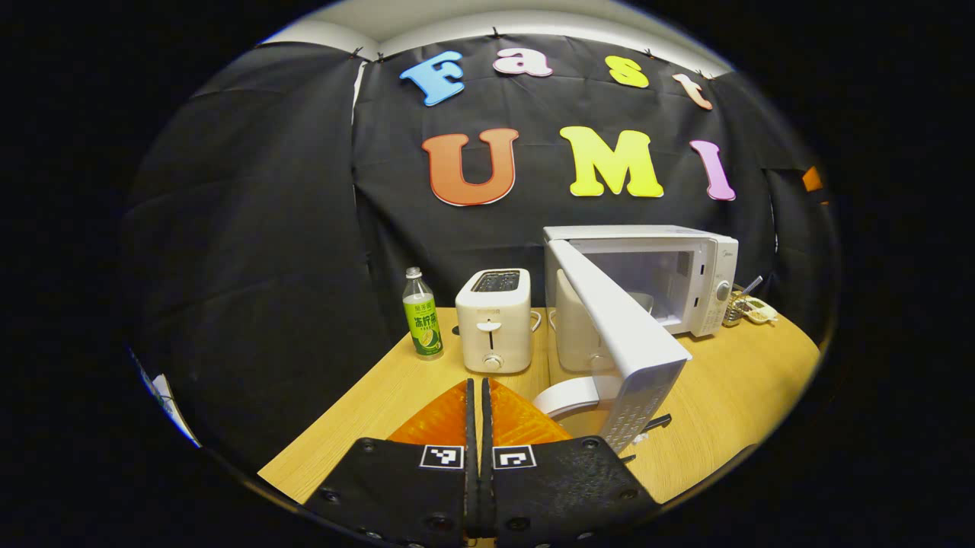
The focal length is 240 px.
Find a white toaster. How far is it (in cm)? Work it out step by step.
Position in the image: (492, 303)
Edge pixels: (458, 323), (530, 319)
Apparent size = √((530 - 458)² + (323 - 319)²) = 72 px
Real size ≈ 11.1 cm
Distance from the camera = focal length × real size / apparent size = 240 × 11.1 / 72 = 37.0 cm
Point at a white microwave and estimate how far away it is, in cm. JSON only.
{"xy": [631, 318], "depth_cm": 12.0}
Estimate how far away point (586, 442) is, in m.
0.064
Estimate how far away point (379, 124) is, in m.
0.610
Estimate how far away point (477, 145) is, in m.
0.653
